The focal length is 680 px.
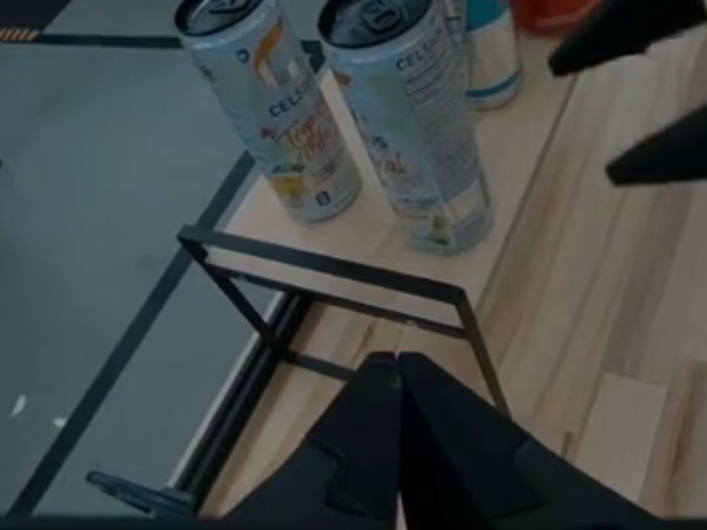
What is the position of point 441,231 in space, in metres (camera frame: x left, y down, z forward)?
(-0.050, -0.019, 0.387)

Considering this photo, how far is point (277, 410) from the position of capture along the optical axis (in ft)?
1.805

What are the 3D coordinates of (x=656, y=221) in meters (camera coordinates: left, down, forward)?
(-0.240, -0.035, 0.539)

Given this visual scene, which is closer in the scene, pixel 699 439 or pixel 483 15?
pixel 483 15

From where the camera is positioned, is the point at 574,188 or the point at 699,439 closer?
the point at 699,439

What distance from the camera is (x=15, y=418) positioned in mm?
1765

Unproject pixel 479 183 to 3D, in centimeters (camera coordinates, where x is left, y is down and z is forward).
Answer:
(-6.9, -4.4, 37.2)

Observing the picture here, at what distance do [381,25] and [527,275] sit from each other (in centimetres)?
30.5

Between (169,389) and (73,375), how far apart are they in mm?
326

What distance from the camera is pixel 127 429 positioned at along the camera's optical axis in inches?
63.87

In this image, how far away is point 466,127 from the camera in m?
0.340

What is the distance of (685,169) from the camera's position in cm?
25.2

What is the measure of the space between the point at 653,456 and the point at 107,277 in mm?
1785

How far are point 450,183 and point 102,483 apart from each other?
362 millimetres

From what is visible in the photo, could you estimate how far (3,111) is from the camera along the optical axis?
2.778 metres

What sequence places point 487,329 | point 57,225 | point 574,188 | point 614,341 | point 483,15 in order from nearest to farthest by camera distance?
point 483,15 → point 614,341 → point 487,329 → point 574,188 → point 57,225

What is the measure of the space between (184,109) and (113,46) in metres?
0.691

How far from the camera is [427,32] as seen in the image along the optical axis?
0.292 meters

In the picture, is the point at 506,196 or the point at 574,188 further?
the point at 574,188

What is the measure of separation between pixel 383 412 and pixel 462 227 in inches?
12.24

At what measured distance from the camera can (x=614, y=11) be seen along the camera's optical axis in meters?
0.296

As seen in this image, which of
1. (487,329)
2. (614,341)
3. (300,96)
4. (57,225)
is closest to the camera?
(300,96)

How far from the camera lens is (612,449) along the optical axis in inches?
17.73
